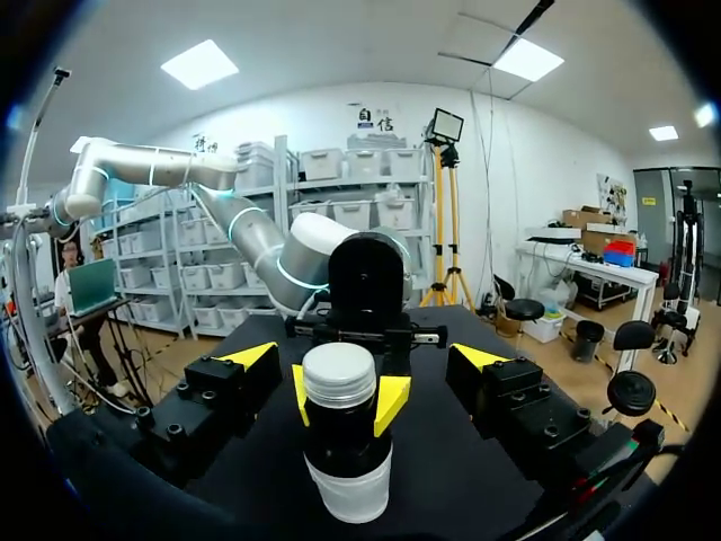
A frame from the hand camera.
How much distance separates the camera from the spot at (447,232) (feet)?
7.2 feet
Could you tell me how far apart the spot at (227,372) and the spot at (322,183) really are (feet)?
5.9 feet
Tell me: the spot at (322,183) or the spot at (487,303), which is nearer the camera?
the spot at (322,183)
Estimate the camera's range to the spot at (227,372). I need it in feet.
0.2 feet
